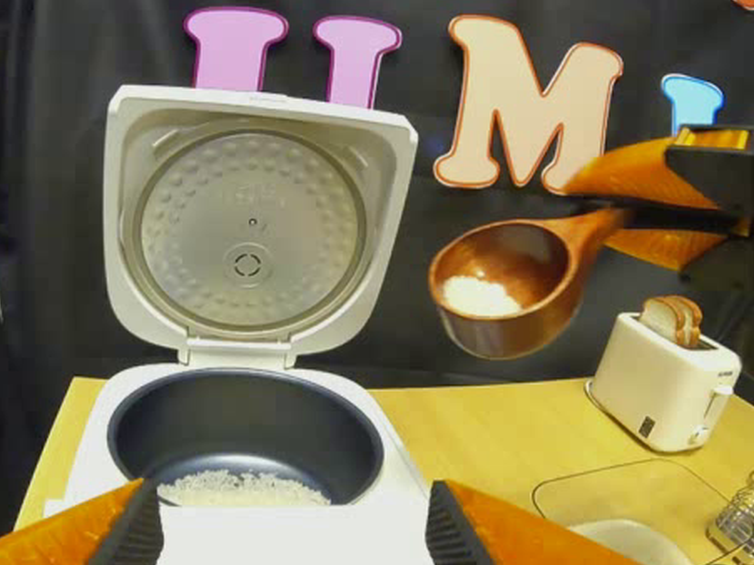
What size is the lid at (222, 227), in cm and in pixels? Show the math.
Actual size ≈ 22.5 cm
Edge pixels: (104, 218), (392, 241)
Size in pixels = √((392 - 104)² + (241 - 218)²) = 289 px
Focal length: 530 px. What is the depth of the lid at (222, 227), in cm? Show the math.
Distance from the camera = focal length × actual size / size in pixels = 530 × 22.5 / 289 = 41.3 cm
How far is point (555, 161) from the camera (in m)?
0.766
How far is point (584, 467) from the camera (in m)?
0.554
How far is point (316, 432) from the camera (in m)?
0.430
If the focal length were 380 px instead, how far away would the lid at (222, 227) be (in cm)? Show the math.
Distance from the camera = focal length × actual size / size in pixels = 380 × 22.5 / 289 = 29.6 cm
